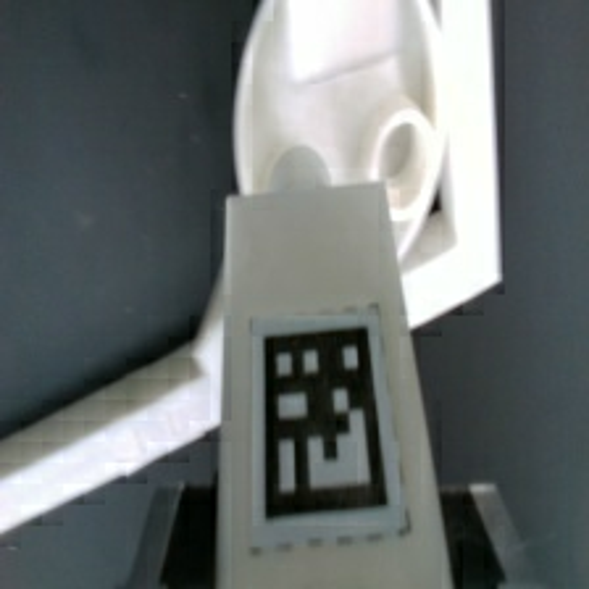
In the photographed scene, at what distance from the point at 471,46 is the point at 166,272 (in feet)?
0.584

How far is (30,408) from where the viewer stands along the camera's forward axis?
269 mm

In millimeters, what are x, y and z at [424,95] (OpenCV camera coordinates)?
(64, -55, 212)

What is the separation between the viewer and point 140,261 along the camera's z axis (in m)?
0.247

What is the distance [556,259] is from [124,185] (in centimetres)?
25.7

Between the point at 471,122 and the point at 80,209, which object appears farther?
the point at 80,209

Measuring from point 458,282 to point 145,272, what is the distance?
179mm

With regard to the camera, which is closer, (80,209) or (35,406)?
(80,209)

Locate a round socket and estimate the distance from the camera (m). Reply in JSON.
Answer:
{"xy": [400, 148], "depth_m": 0.229}

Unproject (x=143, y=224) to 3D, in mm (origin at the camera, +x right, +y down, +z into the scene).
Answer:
(-90, -21, 241)

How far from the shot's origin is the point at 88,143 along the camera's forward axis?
228 millimetres

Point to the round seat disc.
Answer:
(316, 93)

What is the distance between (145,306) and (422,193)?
165 millimetres

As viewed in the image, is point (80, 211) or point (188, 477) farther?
point (188, 477)

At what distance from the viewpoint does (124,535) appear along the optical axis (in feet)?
0.984

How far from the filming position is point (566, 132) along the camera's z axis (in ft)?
0.770

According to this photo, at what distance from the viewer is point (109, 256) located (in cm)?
24.5

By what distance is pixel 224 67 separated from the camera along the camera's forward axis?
0.220m

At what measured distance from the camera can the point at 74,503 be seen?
0.954 feet
